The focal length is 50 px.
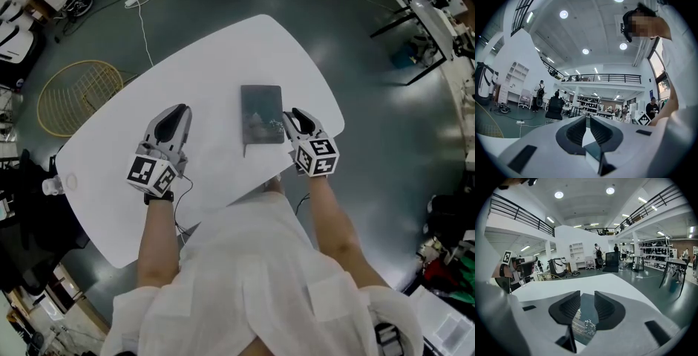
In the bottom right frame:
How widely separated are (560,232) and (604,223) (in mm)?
6963

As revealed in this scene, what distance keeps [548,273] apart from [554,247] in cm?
389.7

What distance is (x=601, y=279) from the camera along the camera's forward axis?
0.468m

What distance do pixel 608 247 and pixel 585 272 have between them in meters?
2.521

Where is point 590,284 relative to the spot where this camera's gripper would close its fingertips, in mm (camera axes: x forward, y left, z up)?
(327, -36, -110)

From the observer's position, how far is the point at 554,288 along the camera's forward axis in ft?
1.355

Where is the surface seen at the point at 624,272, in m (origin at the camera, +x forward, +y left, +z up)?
(2.281, -1.853, -0.376)

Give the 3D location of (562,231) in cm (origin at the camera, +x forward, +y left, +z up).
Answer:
(340.2, 188.7, 264.5)

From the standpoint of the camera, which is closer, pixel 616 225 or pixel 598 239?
pixel 598 239

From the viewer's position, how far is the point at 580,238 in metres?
3.507

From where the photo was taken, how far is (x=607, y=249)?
3655 millimetres

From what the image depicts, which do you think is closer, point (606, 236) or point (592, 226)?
point (606, 236)

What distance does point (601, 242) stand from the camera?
357.4cm

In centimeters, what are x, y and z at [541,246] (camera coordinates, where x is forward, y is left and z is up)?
(361.6, 396.4, 170.0)

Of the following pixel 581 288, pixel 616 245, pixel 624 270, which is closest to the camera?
pixel 581 288

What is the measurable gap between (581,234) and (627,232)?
3.611m

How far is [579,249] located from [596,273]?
6.882 feet

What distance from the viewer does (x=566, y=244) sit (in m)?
3.564

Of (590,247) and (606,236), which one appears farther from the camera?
(606,236)

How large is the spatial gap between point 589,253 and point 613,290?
11.557 ft

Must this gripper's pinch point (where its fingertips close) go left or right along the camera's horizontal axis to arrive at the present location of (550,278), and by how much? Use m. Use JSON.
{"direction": "left", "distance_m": 2.212}

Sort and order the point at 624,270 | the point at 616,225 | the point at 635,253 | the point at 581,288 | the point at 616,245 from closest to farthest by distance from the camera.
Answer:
the point at 581,288, the point at 635,253, the point at 624,270, the point at 616,245, the point at 616,225

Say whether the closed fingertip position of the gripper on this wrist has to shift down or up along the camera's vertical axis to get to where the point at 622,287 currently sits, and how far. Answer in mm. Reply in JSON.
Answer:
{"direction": "down", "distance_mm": 104}

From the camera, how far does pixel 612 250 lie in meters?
5.997

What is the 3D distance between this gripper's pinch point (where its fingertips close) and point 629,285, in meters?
0.383

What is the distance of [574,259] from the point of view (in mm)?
3720

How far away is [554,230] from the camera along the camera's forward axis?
3413mm
